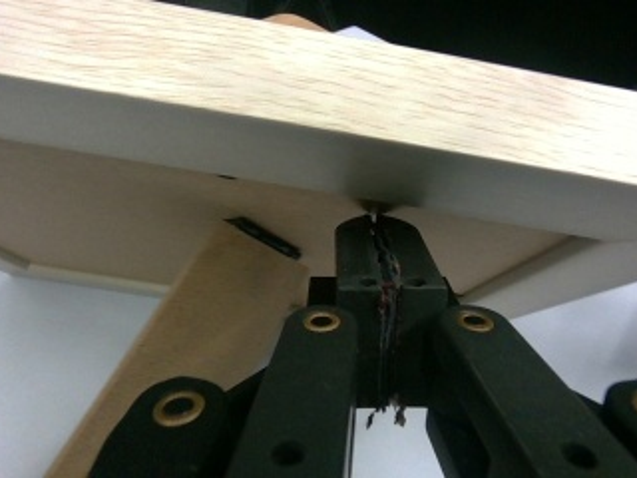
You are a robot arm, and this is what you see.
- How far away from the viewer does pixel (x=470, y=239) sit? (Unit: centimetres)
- 15.3 centimetres
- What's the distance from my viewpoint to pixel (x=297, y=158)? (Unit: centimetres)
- 9.7 centimetres
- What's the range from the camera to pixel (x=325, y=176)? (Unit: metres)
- 0.104 metres
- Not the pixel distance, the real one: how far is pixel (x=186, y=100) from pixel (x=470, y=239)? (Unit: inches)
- 4.3 inches
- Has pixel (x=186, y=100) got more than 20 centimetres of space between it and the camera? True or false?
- false
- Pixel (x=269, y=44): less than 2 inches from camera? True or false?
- false
